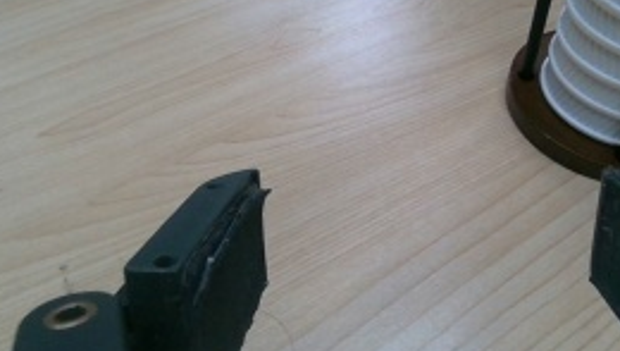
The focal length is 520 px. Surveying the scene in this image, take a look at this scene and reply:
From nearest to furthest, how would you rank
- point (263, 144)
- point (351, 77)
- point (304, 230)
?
point (304, 230) → point (263, 144) → point (351, 77)

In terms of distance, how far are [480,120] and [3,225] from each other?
0.716ft

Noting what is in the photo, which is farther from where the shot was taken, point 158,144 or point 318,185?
point 158,144

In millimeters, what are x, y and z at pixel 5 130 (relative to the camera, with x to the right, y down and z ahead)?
(-147, -22, 272)

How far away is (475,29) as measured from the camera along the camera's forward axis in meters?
0.297

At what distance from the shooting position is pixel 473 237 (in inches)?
8.18

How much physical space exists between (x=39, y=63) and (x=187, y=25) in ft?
0.268

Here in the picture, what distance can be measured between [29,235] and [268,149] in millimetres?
105

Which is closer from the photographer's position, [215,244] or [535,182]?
[215,244]

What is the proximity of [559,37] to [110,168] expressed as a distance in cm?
21.2

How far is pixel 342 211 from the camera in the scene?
222 millimetres

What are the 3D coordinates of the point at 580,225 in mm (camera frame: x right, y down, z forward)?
(114, 21, 206)

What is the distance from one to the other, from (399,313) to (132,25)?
237mm

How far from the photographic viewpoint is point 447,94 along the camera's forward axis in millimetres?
264

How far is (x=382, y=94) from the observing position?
0.877ft

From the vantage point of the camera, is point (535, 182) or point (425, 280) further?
point (535, 182)

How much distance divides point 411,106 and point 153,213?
0.432ft

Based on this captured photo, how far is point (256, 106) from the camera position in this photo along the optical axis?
0.881 ft

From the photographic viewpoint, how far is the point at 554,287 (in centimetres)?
19.0

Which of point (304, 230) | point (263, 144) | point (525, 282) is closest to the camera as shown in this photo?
point (525, 282)

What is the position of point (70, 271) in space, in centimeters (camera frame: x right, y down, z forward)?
(-9.3, 3.8, 21.6)

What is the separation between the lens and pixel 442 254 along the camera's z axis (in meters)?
0.205

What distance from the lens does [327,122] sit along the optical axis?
25.7 cm
